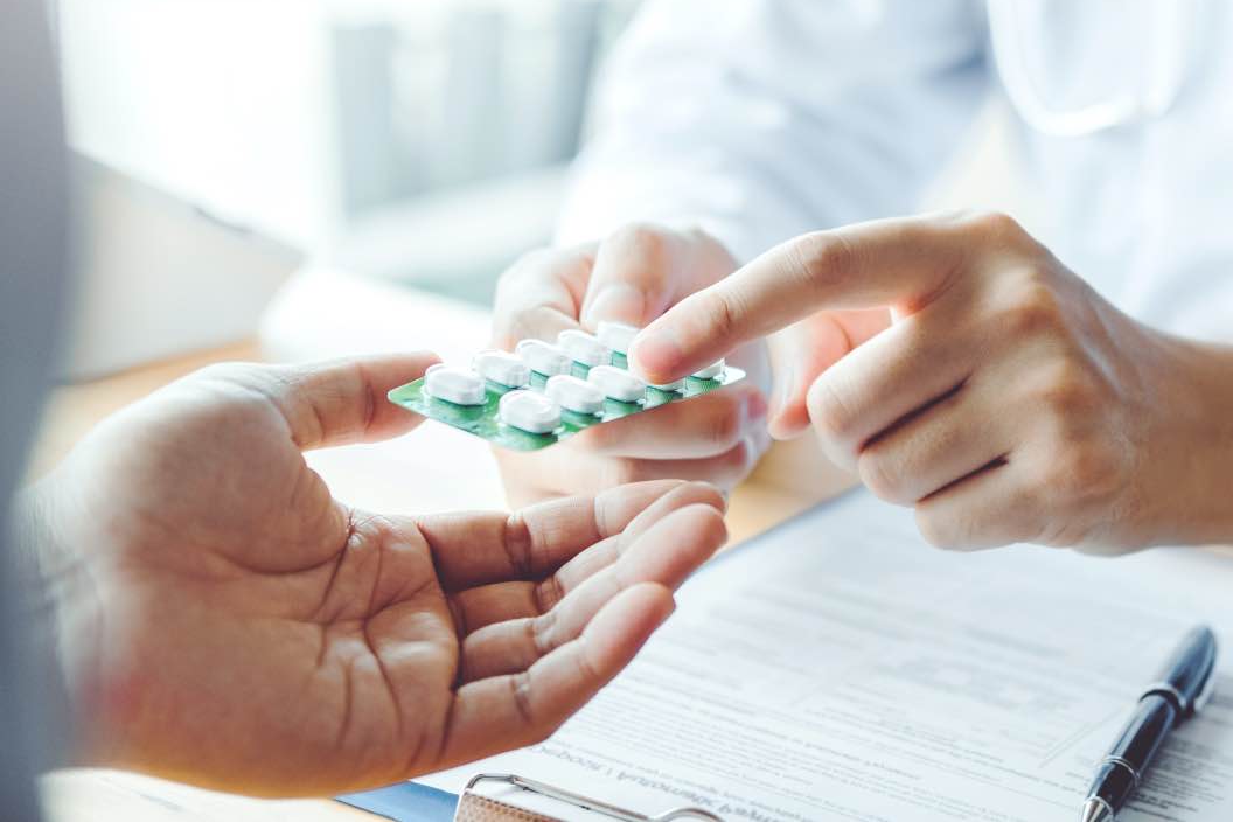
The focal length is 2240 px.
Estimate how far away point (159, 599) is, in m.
0.521
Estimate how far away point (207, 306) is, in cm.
86.2
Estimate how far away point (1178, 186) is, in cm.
86.0
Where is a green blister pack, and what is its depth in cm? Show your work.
Pixel: (544, 392)
Edges: (391, 399), (742, 376)
Size in the image = sqrt((742 - 391)^2 + (399 - 376)^2) = 352 px
Real size: about 9.1 cm
Depth = focal length * real size / size in the image = 2240 * 9.1 / 352 = 57.9 cm
